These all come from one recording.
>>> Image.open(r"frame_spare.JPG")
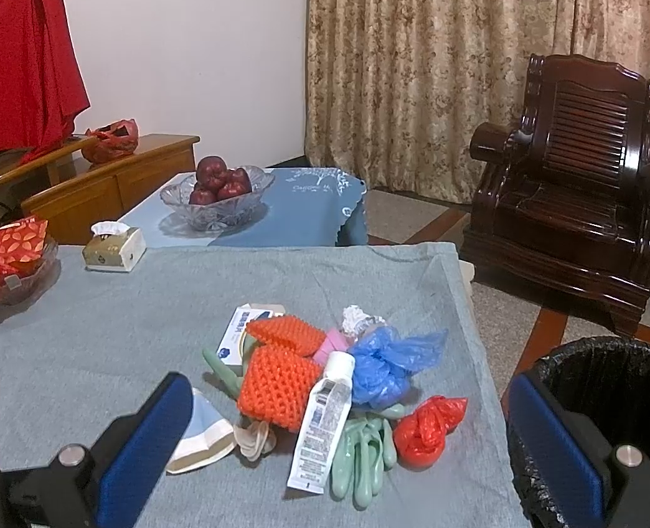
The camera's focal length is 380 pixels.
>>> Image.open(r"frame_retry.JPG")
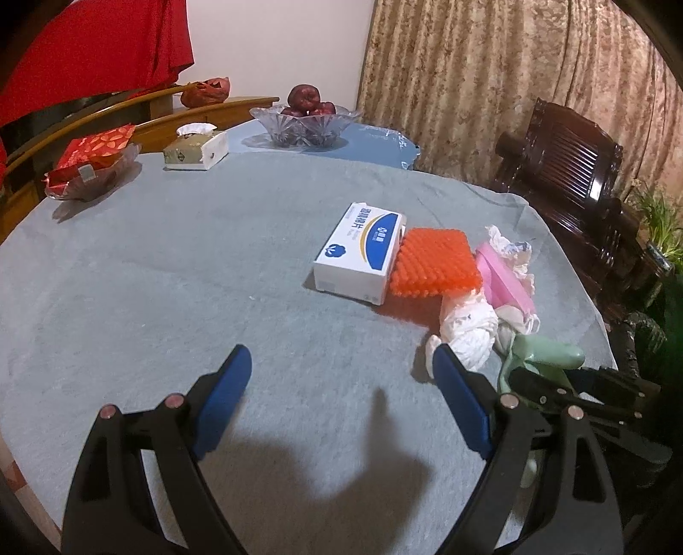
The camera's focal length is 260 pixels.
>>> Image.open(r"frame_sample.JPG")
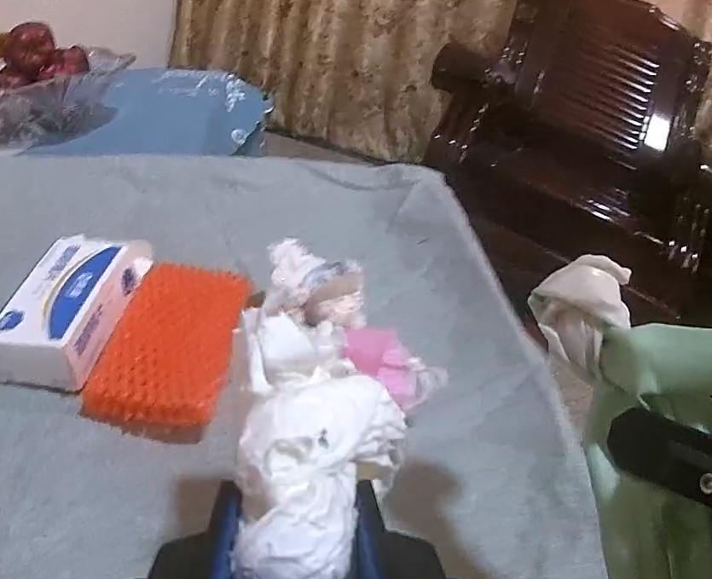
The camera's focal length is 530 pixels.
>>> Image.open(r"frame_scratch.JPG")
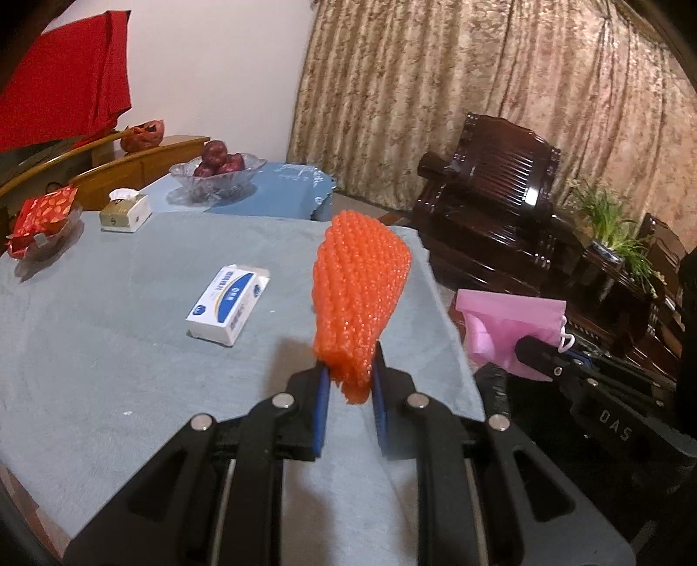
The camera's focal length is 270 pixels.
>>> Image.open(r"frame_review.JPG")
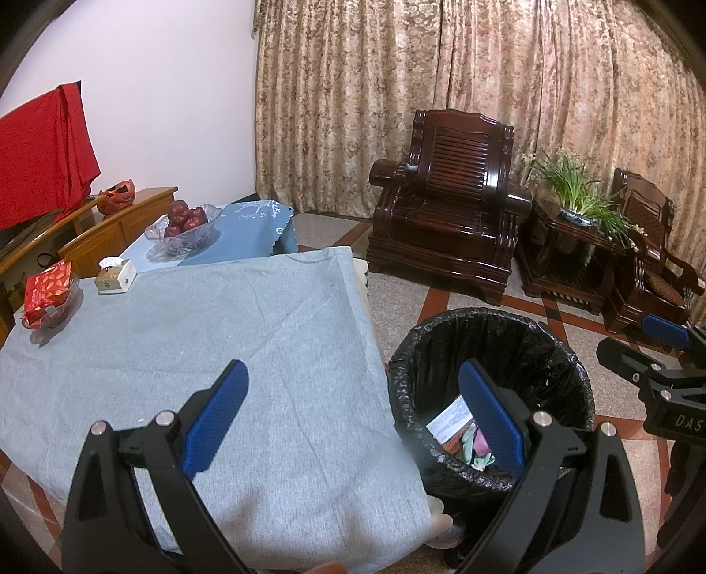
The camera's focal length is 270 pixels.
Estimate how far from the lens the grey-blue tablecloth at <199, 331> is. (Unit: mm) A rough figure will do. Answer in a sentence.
The z-distance from the camera to the grey-blue tablecloth at <199, 331> is 439 millimetres.
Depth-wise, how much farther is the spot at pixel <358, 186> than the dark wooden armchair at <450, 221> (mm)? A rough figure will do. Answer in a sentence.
With the dark wooden armchair at <450, 221> set to zero depth, the spot at pixel <358, 186> sits at 858 millimetres.
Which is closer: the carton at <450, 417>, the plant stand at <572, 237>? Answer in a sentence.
The nearer to the camera, of the carton at <450, 417> and the plant stand at <572, 237>, is the carton.
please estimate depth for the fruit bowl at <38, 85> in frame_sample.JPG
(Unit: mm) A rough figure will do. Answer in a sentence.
From the lens, the fruit bowl at <38, 85> in frame_sample.JPG is about 485 millimetres away.
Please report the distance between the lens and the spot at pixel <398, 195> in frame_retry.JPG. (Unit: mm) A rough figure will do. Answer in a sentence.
The distance between the lens and the spot at pixel <398, 195> in frame_retry.JPG is 360 millimetres.
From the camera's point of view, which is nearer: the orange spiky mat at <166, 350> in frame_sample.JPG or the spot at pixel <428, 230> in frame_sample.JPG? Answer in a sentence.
In the comparison between the orange spiky mat at <166, 350> in frame_sample.JPG and the spot at pixel <428, 230> in frame_sample.JPG, the closer to the camera is the orange spiky mat at <166, 350> in frame_sample.JPG.
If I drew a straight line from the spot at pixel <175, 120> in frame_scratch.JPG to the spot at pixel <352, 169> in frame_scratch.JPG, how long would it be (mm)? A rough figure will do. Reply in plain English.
Straight-line distance, the spot at pixel <175, 120> in frame_scratch.JPG to the spot at pixel <352, 169> in frame_scratch.JPG: 1539 millimetres.
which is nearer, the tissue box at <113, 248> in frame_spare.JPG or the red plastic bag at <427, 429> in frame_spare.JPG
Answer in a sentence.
Of the tissue box at <113, 248> in frame_spare.JPG and the red plastic bag at <427, 429> in frame_spare.JPG, the shallower in depth is the red plastic bag.
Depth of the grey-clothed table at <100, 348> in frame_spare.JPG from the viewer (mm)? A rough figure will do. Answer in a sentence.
Seen from the camera, the grey-clothed table at <100, 348> in frame_spare.JPG lies at a depth of 495 millimetres.
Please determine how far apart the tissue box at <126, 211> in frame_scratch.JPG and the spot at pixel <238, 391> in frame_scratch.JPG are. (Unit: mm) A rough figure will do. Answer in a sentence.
A string stretched from the tissue box at <126, 211> in frame_scratch.JPG to the spot at pixel <238, 391> in frame_scratch.JPG would measure 480 millimetres.
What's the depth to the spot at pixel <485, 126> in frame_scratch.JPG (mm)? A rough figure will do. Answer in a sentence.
The spot at pixel <485, 126> in frame_scratch.JPG sits 1425 millimetres from the camera.
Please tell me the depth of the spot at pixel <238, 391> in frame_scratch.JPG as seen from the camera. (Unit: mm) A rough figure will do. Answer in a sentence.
The camera sees the spot at pixel <238, 391> in frame_scratch.JPG at a depth of 237 millimetres.
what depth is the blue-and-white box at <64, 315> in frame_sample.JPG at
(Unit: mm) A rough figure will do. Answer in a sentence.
The blue-and-white box at <64, 315> in frame_sample.JPG lies at roughly 244 millimetres from the camera.
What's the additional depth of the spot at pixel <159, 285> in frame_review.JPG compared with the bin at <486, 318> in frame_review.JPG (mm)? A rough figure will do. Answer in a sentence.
The spot at pixel <159, 285> in frame_review.JPG sits deeper in the scene than the bin at <486, 318> in frame_review.JPG, by 96 millimetres.
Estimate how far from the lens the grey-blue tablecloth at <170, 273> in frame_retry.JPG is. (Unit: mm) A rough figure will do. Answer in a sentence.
Seen from the camera, the grey-blue tablecloth at <170, 273> in frame_retry.JPG lies at a depth of 212 millimetres.
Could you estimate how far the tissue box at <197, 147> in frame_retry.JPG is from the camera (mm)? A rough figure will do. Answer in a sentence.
The scene depth at the tissue box at <197, 147> in frame_retry.JPG is 380 millimetres.
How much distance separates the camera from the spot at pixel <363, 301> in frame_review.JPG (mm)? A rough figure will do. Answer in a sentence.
The z-distance from the camera to the spot at pixel <363, 301> in frame_review.JPG is 516 millimetres.
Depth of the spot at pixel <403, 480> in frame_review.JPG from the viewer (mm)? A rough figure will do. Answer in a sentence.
Along the camera's viewing axis, the spot at pixel <403, 480> in frame_review.JPG is 248 millimetres out.
